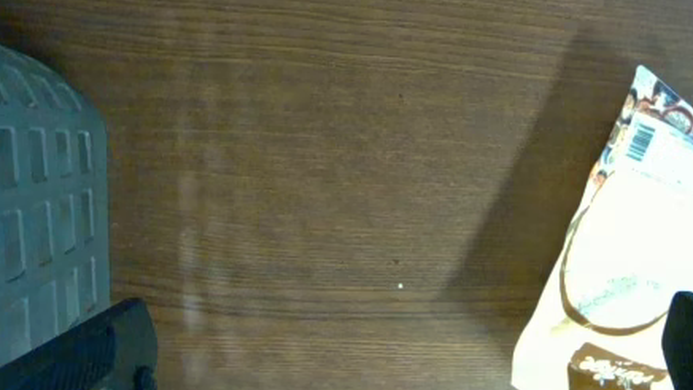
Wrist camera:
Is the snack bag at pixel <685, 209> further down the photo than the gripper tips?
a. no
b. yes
a
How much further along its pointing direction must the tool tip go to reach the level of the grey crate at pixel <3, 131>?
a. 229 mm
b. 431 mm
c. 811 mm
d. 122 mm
d
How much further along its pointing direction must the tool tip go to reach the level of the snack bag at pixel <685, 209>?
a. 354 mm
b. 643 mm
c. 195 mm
c
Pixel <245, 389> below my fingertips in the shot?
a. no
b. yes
b
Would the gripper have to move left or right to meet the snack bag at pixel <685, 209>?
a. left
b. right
b
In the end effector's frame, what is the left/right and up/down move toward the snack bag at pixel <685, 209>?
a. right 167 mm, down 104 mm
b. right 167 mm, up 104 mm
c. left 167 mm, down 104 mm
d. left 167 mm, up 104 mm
a
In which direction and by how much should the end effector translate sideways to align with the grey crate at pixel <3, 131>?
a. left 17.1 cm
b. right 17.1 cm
a
